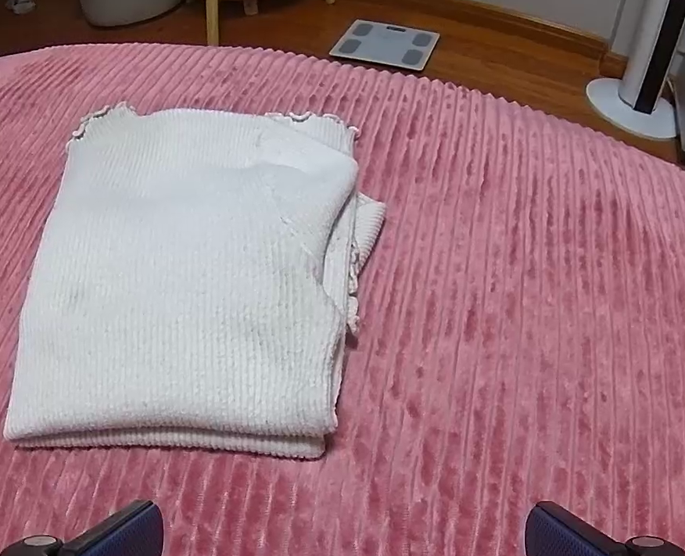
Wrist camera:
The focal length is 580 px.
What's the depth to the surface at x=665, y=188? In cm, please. 44.5 centimeters
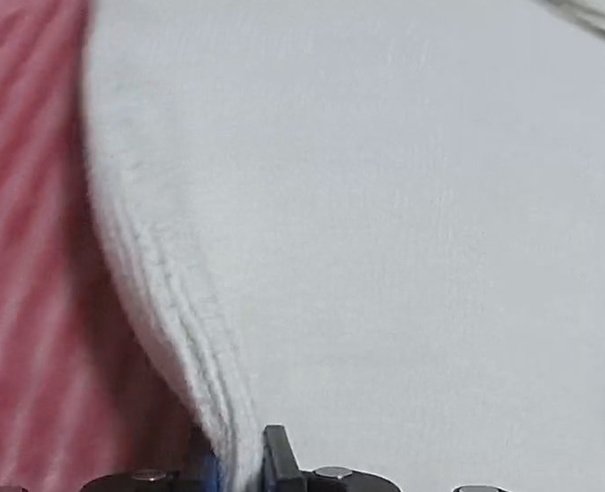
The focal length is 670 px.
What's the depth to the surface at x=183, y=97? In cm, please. 23.2 centimeters
